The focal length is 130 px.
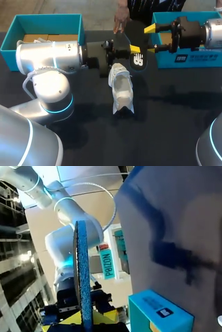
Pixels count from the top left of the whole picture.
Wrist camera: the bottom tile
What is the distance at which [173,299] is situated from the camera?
465mm

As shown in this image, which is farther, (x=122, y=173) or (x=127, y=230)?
(x=122, y=173)

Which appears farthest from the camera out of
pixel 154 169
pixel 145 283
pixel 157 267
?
pixel 145 283

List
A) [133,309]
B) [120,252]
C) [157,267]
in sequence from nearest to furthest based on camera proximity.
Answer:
[157,267], [133,309], [120,252]

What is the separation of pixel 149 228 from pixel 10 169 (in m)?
0.594

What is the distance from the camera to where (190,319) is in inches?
12.88

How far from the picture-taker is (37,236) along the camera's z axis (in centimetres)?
185.1

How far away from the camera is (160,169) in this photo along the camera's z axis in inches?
14.68

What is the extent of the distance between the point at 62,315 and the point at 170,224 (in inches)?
17.36

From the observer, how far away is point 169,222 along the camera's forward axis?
43.3 cm

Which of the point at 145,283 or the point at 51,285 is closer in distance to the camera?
the point at 145,283

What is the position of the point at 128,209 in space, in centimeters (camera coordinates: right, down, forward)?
(11.5, -24.4, 74.8)

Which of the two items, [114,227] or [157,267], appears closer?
[157,267]

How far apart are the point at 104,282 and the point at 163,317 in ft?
6.734

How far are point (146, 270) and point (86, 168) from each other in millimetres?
2138

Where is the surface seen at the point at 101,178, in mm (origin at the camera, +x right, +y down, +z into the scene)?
(-121, -1287, 2034)

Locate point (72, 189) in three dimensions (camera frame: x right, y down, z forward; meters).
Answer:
(-0.591, -1.007, 1.873)

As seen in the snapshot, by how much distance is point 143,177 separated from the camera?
1.614 ft

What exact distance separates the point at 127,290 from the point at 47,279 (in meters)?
1.637

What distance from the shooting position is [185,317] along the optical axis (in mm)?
344

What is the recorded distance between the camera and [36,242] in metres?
1.870

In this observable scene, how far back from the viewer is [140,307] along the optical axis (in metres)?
0.494

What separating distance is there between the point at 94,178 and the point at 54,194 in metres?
1.835
